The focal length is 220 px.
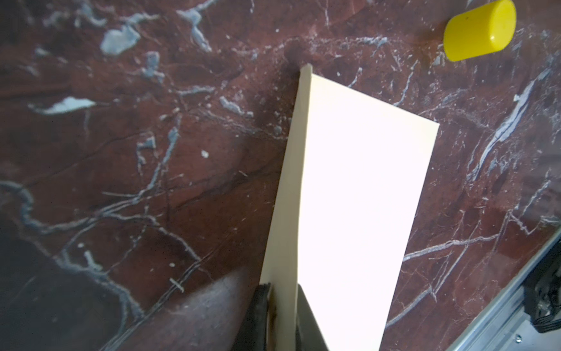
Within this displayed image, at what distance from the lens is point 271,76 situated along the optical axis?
0.100 metres

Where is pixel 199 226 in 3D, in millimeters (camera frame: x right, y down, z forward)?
(-37, 22, 100)

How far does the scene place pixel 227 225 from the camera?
105mm

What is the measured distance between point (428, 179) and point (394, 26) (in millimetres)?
99

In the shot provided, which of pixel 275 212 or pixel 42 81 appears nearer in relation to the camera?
pixel 42 81

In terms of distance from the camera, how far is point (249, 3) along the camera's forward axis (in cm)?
9.0

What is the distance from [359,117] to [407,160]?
0.051m

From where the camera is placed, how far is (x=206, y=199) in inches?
3.89

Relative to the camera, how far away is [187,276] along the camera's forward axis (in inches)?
4.02

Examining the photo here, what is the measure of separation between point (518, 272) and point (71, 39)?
0.422 meters

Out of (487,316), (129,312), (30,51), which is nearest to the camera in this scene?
(30,51)

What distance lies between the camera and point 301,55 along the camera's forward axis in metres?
0.104

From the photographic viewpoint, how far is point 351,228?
0.130 m

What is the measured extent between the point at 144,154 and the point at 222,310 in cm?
8.2

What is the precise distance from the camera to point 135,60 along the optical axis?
79 millimetres

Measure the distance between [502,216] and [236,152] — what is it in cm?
27.0

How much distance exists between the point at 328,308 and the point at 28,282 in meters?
0.139

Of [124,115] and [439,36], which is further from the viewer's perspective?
[439,36]

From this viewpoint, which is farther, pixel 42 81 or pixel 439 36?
pixel 439 36

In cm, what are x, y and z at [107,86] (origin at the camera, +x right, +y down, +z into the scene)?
(-6.3, -3.0, 7.7)

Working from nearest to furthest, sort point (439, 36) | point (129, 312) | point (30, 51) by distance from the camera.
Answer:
1. point (30, 51)
2. point (129, 312)
3. point (439, 36)

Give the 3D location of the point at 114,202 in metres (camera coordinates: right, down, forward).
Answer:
(-0.066, 0.010, 0.085)

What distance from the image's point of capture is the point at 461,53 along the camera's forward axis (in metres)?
0.137
